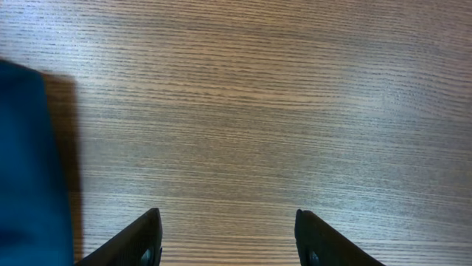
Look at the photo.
(1) In the approach direction, what's the distance between the fingertips and the blue cloth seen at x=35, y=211?
[1] 44 mm
[2] 119 mm
[3] 196 mm
[4] 72 mm
Solution: [4]
